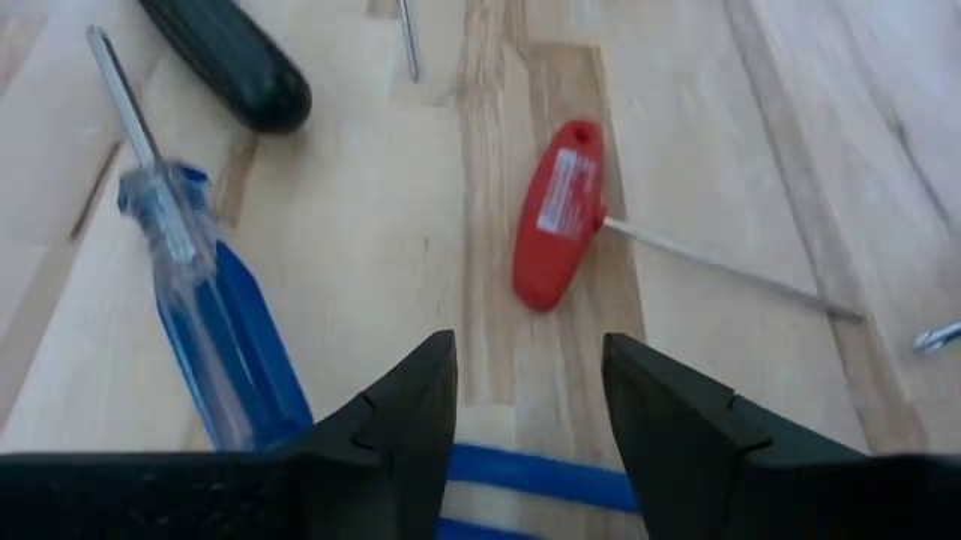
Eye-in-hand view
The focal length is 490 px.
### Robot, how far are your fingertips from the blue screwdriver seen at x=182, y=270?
3.7 inches

